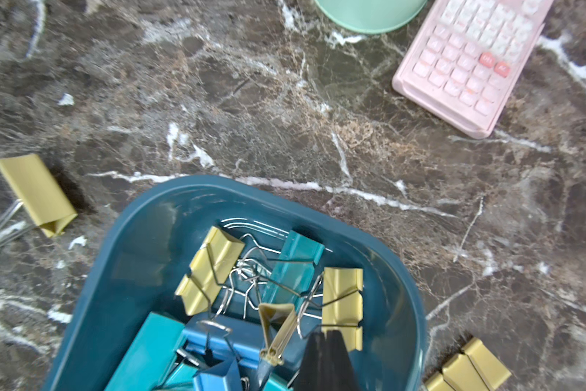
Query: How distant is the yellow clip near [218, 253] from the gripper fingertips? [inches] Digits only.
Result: 4.0
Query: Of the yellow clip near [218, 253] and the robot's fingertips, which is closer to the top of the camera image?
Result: the yellow clip near [218, 253]
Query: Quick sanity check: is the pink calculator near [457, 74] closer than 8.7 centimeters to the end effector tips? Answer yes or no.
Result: no
